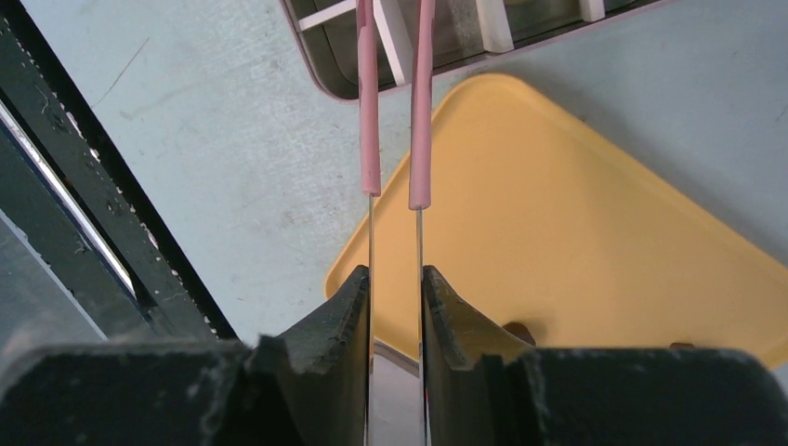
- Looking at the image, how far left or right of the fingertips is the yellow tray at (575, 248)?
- Right by 5.0 inches
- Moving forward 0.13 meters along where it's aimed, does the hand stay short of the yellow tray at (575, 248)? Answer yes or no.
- No
